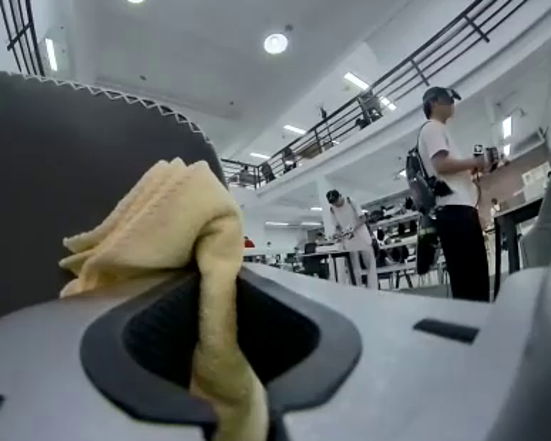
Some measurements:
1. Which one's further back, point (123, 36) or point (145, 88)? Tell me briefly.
I'd go with point (145, 88).
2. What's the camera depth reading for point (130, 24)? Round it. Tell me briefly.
About 293 cm from the camera.
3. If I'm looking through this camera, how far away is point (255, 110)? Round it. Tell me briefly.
The depth is 709 cm.
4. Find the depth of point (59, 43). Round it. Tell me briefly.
About 239 cm.
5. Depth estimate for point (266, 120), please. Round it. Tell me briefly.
The depth is 731 cm.
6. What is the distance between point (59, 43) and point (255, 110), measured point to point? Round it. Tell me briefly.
671 cm or so.
